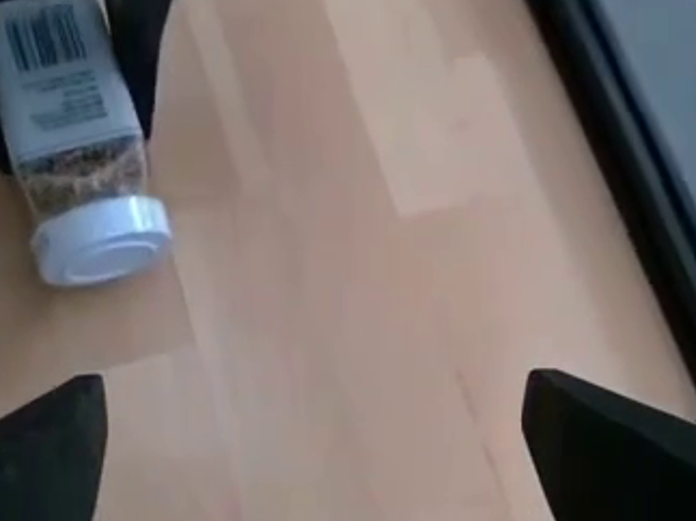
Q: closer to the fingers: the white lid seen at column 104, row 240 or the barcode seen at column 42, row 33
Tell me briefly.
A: The white lid — that one's closer.
